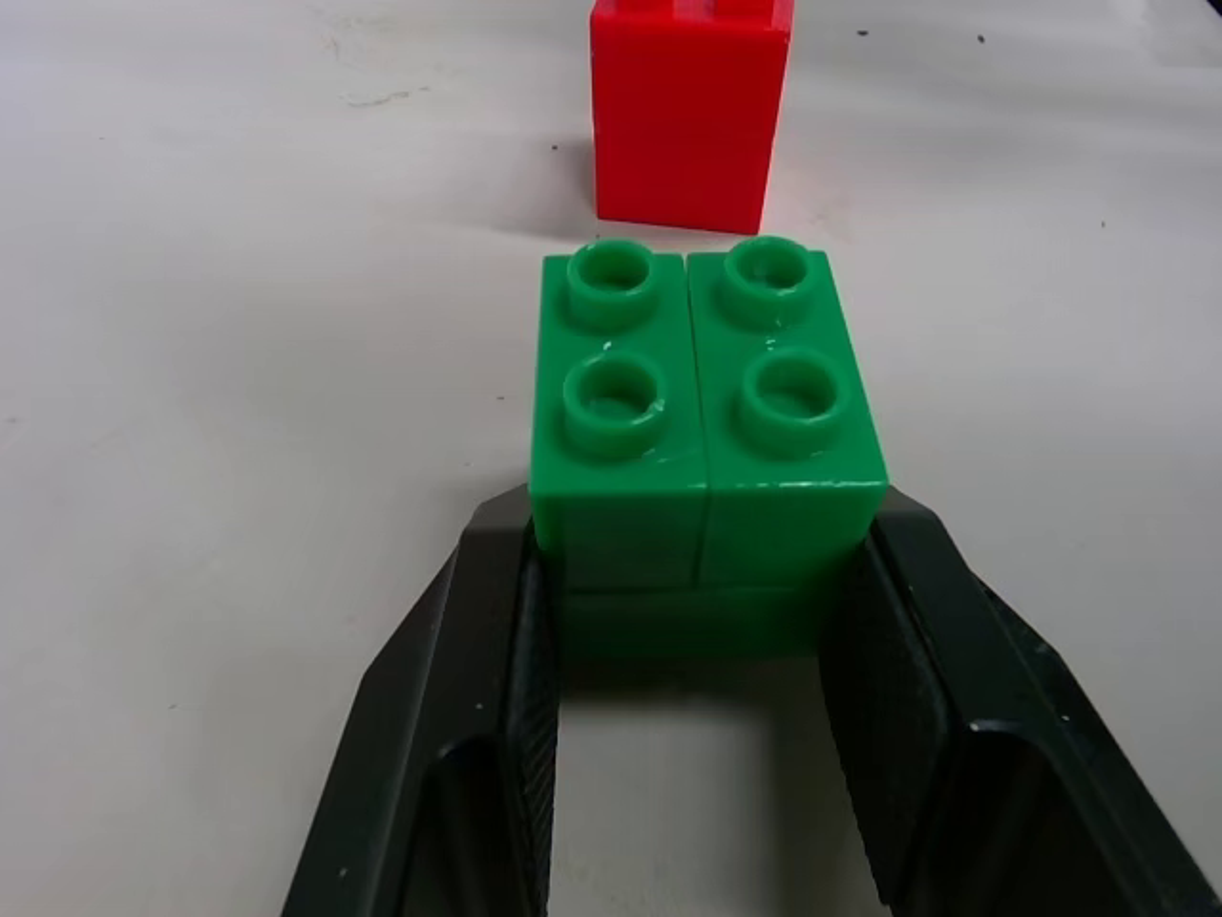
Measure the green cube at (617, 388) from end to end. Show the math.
True size ≈ 3.8 cm
Edges: (617, 241), (617, 587)
Size in pixels = 587 - 241 = 346 px
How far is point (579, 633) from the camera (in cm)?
9.1
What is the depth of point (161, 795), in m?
0.082
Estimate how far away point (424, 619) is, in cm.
7.4
